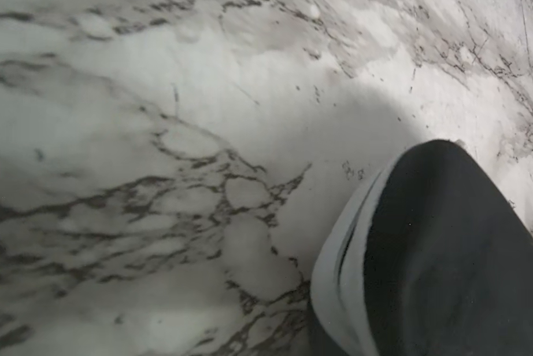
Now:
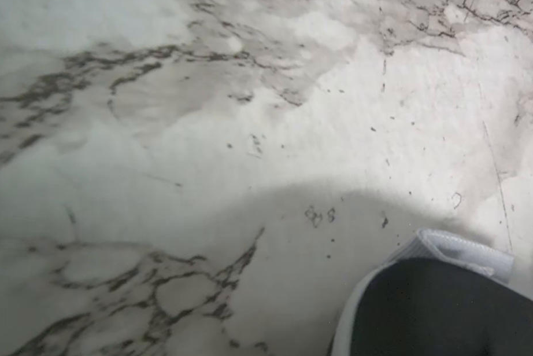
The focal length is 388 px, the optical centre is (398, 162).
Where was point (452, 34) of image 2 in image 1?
[462, 69]
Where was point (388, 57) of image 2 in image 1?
[417, 67]
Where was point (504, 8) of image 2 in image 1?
[500, 65]
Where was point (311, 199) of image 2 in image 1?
[347, 156]
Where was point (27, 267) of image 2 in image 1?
[136, 121]
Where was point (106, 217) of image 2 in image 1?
[201, 106]
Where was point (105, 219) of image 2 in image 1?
[199, 108]
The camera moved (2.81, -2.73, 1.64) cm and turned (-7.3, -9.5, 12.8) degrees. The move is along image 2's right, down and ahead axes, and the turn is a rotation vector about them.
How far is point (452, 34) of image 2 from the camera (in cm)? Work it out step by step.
In image 1: (462, 69)
Lens distortion: small, but non-square pixels can throw off triangulation
Depth by eye: about 17.2 cm
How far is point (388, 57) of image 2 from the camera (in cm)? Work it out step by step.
In image 1: (417, 67)
Lens distortion: small, but non-square pixels can throw off triangulation
Depth by eye: about 14.5 cm
